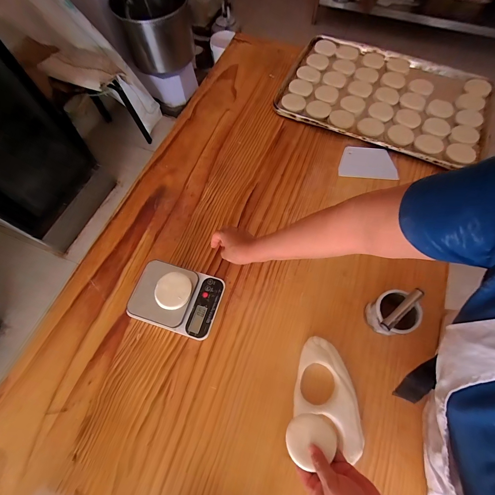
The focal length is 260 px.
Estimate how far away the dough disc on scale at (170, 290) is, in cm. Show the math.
Edges: (173, 271), (173, 310)
Physical size ~ 8.3 cm
Apparent size = 310 - 271 = 39 px
Distance from the camera = focal length * physical size / apparent size = 260 * 8.3 / 39 = 55.3 cm
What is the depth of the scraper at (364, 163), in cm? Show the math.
Edges: (338, 168), (397, 172)
Physical size ~ 17.0 cm
Apparent size = sqrt((397 - 338)**2 + (172 - 168)**2) = 59 px
Distance from the camera = focal length * physical size / apparent size = 260 * 17.0 / 59 = 74.9 cm
